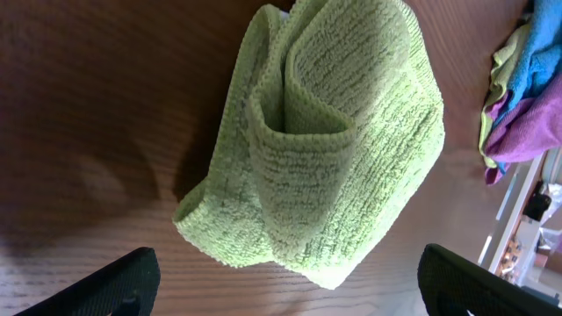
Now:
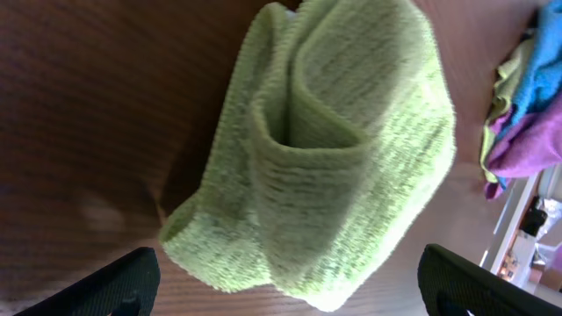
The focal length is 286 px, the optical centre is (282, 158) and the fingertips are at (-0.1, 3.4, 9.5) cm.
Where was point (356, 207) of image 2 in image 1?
[352, 190]
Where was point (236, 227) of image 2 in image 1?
[240, 208]
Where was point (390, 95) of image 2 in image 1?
[377, 85]
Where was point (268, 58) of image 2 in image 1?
[264, 55]
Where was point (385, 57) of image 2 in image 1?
[371, 50]
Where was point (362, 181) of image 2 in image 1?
[351, 163]
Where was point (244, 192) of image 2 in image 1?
[247, 177]
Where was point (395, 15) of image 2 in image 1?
[380, 11]
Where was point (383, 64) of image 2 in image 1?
[370, 57]
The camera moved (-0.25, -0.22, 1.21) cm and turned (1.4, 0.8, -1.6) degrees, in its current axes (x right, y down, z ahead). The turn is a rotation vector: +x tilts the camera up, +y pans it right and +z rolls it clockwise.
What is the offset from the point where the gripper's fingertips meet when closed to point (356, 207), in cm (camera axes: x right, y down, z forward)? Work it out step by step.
Same point in image 1: (352, 190)
Lens distortion: small, but there's too little parallax to triangulate reliably
Depth by eye ≈ 13.6 cm
Right of the camera = (x - centre x) * depth / focal length = (356 - 282) * 13.6 / 286 = 3.5 cm
Down from the camera = (y - centre y) * depth / focal length = (207 - 158) * 13.6 / 286 = 2.3 cm
Offset = (right, down, depth) - fingertips = (3.5, 2.3, 13.6) - (-0.1, 3.4, 9.5) = (3.6, -1.1, 4.1) cm
Is that point where the fingertips would close? no
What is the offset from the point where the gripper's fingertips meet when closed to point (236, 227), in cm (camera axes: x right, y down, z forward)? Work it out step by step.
Same point in image 1: (240, 208)
Lens distortion: small
Corrected for the turn = (240, 208) rotated by (-1.4, -0.8, 1.6) degrees = (234, 214)
Disparity in y = 214 - 227 = -13 px
Pixels from centre = 214 - 158 = 56 px
Depth = (focal length * move down - pixels from centre * move ahead) / disparity = (286 * (-0.22) - 56 * 1.21) / (-13) = (-62.92 - 67.76) / (-13) = -130.68 / (-13) = 10.1 cm
Right of the camera = (x - centre x) * depth / focal length = (236 - 282) * 10.1 / 286 = -1.6 cm
Down from the camera = (y - centre y) * depth / focal length = (227 - 158) * 10.1 / 286 = 2.4 cm
Offset = (right, down, depth) - fingertips = (-1.6, 2.4, 10.1) - (-0.1, 3.4, 9.5) = (-1.5, -1.0, 0.6) cm
Is that point where the fingertips would close? maybe
